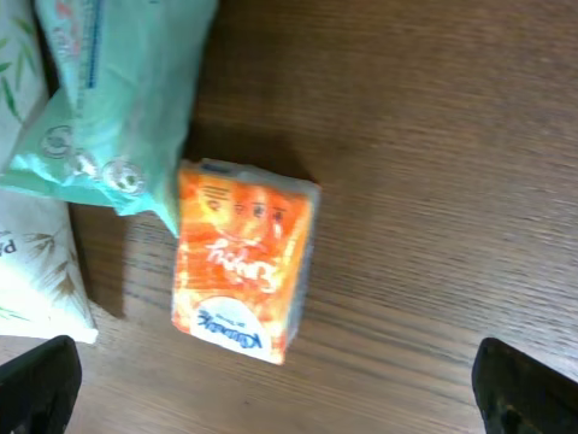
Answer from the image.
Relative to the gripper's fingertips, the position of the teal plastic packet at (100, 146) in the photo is higher.
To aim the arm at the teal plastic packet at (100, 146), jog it 6 centimetres left and 4 centimetres up.
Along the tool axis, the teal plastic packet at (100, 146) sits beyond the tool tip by 5 centimetres.
